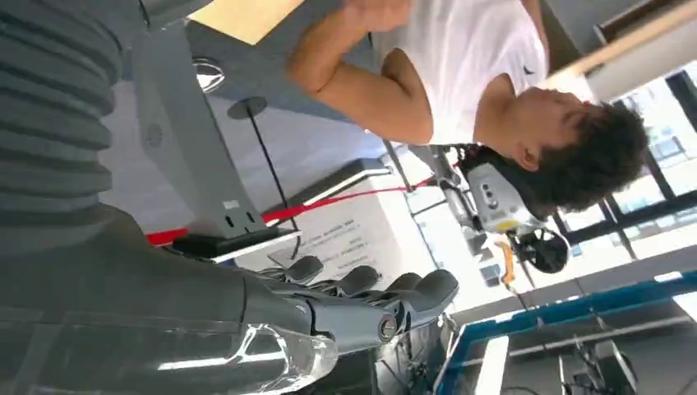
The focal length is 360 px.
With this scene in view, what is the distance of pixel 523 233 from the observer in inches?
67.03

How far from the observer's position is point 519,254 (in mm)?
1799
